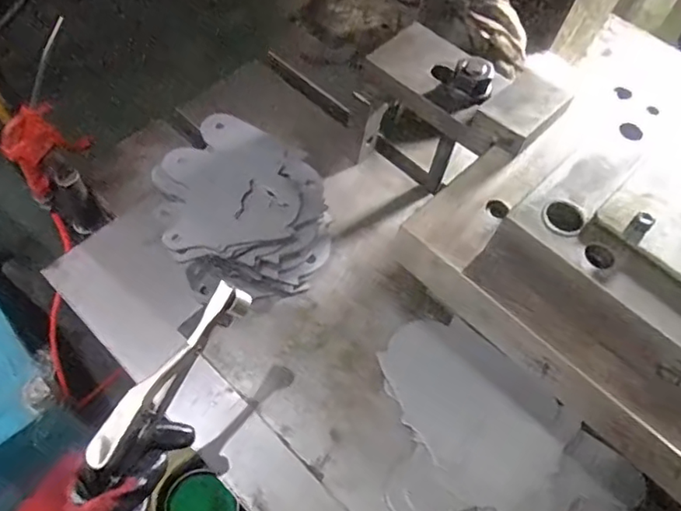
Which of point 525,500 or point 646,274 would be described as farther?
point 525,500

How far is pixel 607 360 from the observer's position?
0.43m

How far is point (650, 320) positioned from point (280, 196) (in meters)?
0.34

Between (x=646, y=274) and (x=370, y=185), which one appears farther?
(x=370, y=185)

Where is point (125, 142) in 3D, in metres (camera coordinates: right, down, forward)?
(-0.267, -0.140, 0.680)

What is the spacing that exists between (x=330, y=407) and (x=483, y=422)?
0.452 feet

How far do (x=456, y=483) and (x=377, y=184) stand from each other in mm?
344

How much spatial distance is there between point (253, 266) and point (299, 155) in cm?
14.6

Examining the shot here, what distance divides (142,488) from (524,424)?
33.7 centimetres

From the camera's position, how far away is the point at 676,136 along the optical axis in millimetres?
485

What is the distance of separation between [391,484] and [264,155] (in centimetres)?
35.0

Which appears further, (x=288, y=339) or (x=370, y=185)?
(x=370, y=185)

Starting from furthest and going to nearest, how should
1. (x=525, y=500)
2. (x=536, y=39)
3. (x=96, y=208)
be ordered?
(x=536, y=39)
(x=96, y=208)
(x=525, y=500)

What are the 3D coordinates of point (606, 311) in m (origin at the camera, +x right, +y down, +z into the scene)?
(0.181, 0.039, 0.415)

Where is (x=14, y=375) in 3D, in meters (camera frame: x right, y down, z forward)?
(-0.869, 0.319, 1.423)

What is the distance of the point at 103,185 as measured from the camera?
2.220ft

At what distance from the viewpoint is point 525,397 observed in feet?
1.78

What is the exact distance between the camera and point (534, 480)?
51.5 cm

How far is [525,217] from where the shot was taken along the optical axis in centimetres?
42.9

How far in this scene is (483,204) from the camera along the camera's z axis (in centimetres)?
49.4

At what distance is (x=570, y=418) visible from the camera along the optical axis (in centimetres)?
54.3

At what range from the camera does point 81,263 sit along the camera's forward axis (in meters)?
0.59

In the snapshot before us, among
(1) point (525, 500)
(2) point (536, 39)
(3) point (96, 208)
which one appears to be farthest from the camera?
(2) point (536, 39)
